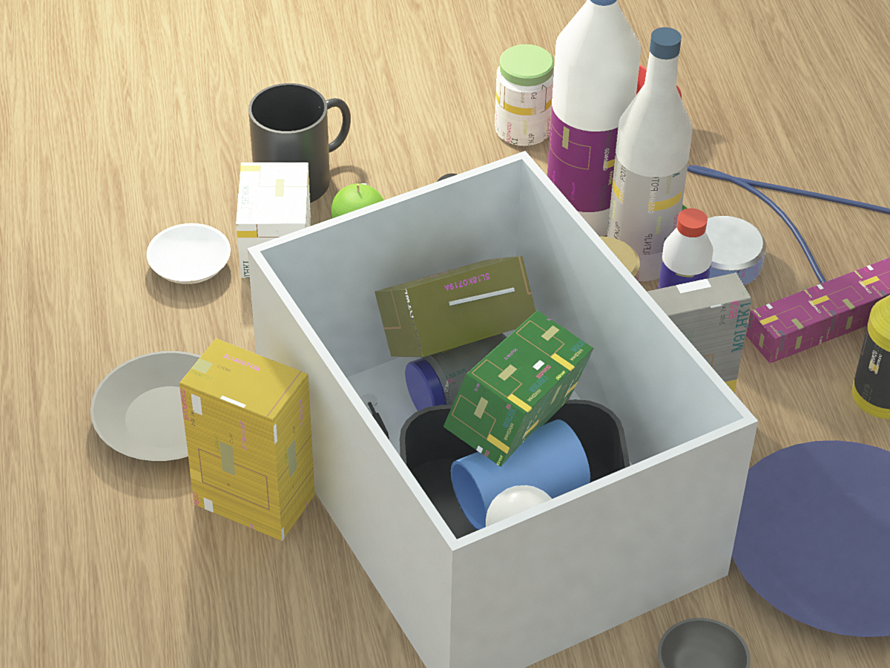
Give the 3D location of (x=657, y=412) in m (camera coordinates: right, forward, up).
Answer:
(0.200, 1.831, -0.074)

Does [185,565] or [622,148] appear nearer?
[185,565]

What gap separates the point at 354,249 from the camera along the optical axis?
6.160 feet

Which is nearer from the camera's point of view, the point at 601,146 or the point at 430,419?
the point at 430,419

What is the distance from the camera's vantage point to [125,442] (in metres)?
1.923

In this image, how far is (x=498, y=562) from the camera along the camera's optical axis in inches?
63.78

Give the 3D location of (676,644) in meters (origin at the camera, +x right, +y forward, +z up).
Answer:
(0.210, 1.769, -0.282)

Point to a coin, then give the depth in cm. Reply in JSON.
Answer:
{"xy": [369, 398], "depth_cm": 197.7}

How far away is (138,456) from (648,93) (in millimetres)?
623

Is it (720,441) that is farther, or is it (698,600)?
(698,600)

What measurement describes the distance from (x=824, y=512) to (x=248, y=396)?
0.573 m

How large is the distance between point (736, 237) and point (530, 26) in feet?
1.530

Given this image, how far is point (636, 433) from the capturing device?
74.38 inches

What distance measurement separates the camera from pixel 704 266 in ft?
6.545

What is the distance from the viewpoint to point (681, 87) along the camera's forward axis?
233.8cm

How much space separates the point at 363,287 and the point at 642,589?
0.409 meters

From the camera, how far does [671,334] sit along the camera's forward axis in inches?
68.84

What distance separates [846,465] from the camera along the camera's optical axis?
1.912 m
